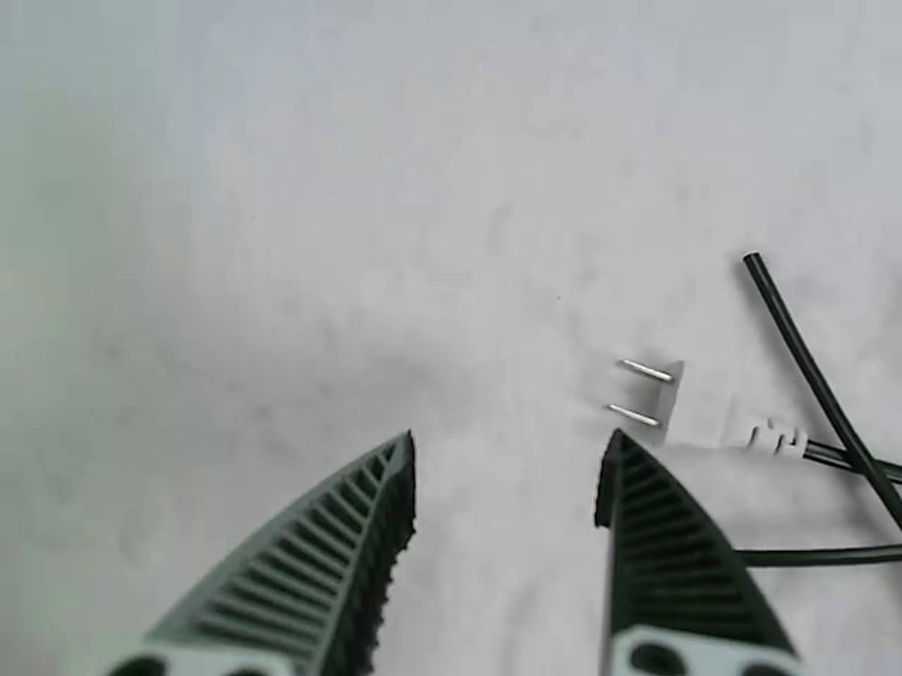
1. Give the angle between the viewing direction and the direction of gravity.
About 10 deg.
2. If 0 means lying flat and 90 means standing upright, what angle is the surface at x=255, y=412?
About 0 deg.
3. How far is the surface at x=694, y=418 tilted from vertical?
About 79 deg.
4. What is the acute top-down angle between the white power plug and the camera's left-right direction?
About 19 deg.
